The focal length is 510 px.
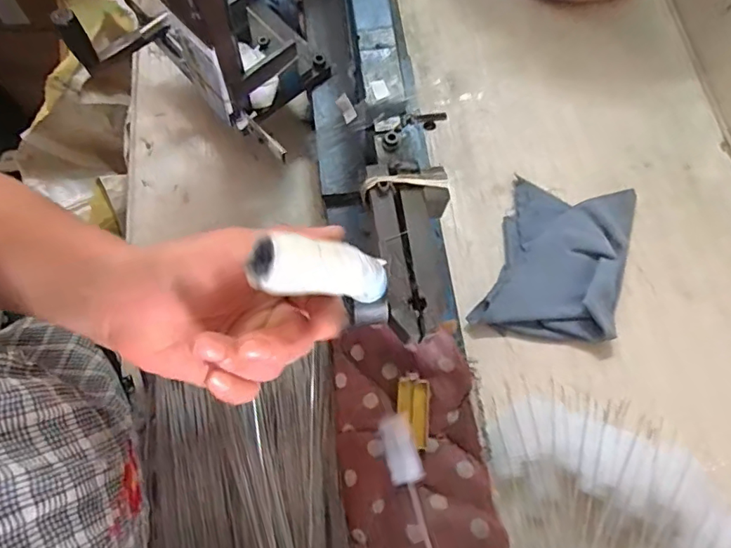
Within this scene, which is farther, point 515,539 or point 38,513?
point 515,539

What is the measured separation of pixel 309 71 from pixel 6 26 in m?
1.022

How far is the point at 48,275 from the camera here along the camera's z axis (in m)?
0.253

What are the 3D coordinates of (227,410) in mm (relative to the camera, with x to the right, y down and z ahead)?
(-114, 113, 415)

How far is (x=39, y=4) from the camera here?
1.014 meters

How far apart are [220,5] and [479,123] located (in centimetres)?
29.3

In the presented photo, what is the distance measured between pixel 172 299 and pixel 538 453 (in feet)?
1.050

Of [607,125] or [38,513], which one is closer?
[38,513]

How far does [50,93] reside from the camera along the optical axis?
577 millimetres

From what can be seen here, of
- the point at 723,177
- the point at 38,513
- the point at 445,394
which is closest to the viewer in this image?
the point at 38,513

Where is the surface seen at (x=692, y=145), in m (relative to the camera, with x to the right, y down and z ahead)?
(0.323, -0.128, 0.550)

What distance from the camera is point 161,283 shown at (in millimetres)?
227

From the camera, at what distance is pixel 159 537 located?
39.3cm

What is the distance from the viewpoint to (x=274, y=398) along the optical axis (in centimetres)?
41.7

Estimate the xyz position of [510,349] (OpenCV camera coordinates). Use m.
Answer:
(0.127, 0.067, 0.473)

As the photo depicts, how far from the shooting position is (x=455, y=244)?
0.502 m

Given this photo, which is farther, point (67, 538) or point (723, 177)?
point (723, 177)

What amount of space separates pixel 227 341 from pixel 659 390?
398 millimetres

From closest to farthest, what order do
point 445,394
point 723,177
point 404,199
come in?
point 404,199
point 445,394
point 723,177

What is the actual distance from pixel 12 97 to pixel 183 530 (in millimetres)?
1338

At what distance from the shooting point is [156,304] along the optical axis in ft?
0.757

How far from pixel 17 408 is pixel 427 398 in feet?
0.875

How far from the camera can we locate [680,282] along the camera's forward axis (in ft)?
1.657
